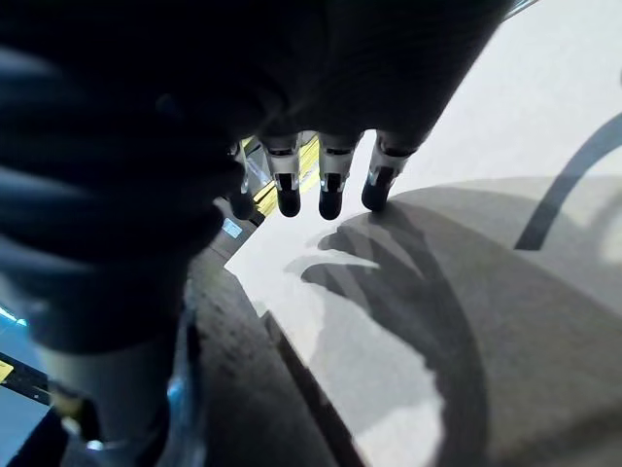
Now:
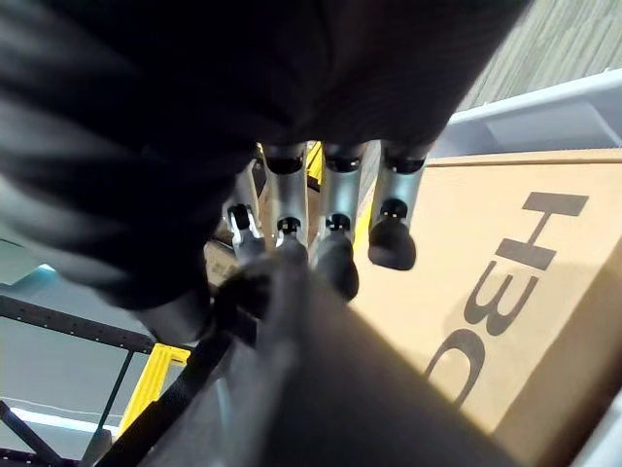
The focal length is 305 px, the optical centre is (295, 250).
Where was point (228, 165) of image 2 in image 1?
on the gripper
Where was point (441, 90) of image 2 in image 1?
on the gripper
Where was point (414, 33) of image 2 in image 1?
on the gripper
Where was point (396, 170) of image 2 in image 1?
on the gripper
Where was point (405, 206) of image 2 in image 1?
moved
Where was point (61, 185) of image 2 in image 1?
on the gripper
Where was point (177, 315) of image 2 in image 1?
on the gripper
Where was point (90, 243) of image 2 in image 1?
on the gripper
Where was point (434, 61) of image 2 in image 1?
on the gripper
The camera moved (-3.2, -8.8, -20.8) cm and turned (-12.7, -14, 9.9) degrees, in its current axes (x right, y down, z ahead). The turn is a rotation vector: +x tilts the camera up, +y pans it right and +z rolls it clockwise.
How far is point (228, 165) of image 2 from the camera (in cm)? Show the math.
Same point in image 1: it moves with the camera, so can't triangulate
Estimated depth ≈ 7.2 cm
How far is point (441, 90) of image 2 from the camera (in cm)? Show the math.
Same point in image 1: it moves with the camera, so can't triangulate
Estimated depth ≈ 7.7 cm
